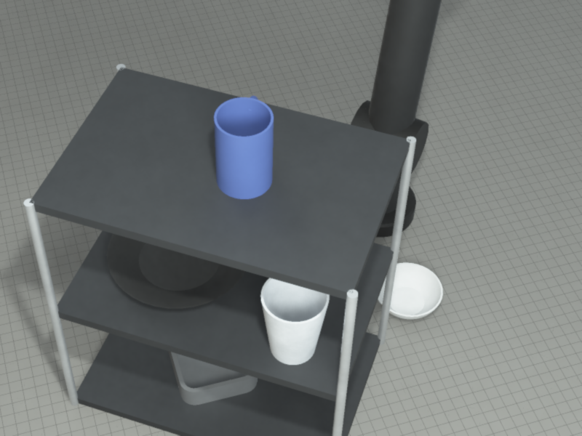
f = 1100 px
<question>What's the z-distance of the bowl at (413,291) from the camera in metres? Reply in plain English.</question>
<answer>1.9 meters.</answer>
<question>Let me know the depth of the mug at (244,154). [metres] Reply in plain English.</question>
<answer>That's 1.3 meters.</answer>
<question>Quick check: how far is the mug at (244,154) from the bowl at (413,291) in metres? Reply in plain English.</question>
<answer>Straight line: 0.6 meters.</answer>
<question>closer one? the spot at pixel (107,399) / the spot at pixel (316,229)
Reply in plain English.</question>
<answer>It's the spot at pixel (316,229).</answer>
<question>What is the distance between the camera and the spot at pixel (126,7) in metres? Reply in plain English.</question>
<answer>Approximately 2.4 meters.</answer>
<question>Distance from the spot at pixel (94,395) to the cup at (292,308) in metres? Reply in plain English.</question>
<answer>It's about 0.4 meters.</answer>
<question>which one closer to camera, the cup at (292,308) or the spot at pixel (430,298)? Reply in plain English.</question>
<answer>The cup at (292,308), by the look of it.</answer>
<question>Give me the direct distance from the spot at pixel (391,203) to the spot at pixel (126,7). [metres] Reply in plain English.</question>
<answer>About 0.8 meters apart.</answer>
